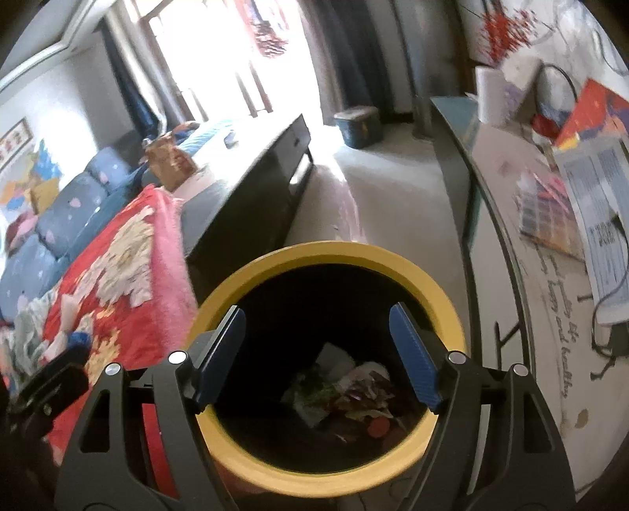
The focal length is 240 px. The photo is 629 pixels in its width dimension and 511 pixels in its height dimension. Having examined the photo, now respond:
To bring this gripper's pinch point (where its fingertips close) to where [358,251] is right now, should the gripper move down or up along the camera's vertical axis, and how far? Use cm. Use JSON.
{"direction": "up", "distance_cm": 3.6}

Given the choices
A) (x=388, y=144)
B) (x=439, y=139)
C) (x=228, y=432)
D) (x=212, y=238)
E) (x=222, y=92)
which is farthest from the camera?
(x=222, y=92)

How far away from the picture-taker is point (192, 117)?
2.206 metres

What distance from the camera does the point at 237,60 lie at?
1.709 m

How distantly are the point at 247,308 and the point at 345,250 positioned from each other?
0.446ft

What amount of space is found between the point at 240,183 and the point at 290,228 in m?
0.473

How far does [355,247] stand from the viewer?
0.280 metres

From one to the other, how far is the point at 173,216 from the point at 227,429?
617 millimetres

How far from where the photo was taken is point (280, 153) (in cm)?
105.2

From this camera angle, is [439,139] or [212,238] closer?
[212,238]

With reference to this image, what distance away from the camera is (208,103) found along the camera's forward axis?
2142mm

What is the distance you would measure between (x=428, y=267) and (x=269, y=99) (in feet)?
7.145

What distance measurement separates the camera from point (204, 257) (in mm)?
597

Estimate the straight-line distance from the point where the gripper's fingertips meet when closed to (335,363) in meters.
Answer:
0.266

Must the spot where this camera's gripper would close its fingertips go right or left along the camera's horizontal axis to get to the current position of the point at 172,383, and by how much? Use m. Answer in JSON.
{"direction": "left", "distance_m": 0.044}

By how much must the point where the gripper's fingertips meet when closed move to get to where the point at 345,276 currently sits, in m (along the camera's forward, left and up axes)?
(0.161, -0.036, 0.005)

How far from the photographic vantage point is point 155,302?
0.778ft

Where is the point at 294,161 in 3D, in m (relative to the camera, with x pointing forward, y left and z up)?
(1.227, 0.108, 0.475)

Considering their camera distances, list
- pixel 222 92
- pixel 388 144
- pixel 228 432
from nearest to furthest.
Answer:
pixel 228 432, pixel 388 144, pixel 222 92

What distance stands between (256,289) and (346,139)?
1596 mm

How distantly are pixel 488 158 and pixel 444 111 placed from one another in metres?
0.403

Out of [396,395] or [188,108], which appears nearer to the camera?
[396,395]

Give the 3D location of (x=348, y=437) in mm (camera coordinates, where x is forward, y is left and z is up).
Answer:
(271, -49, -269)

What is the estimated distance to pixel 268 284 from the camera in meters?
0.290

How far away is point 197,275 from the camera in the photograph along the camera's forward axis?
0.568 meters

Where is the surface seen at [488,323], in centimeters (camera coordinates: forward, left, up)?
(39.6, -36.6, -15.2)

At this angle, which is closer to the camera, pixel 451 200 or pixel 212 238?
pixel 212 238
